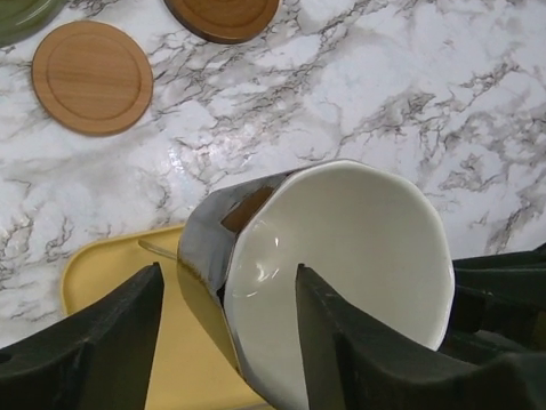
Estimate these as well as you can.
Input: So how far away from us is the point at [344, 264] in this picture, in inches?
Output: about 7.5 inches
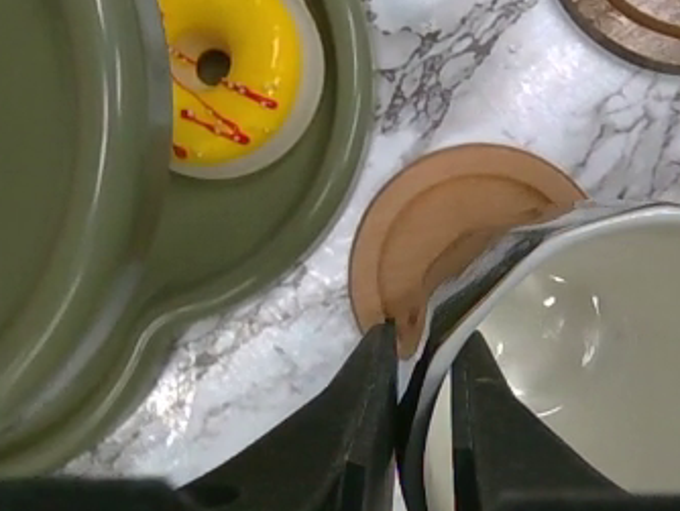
Input: So how far away from us is the point at [387, 434] in this picture, in inches?
Output: about 4.6 inches
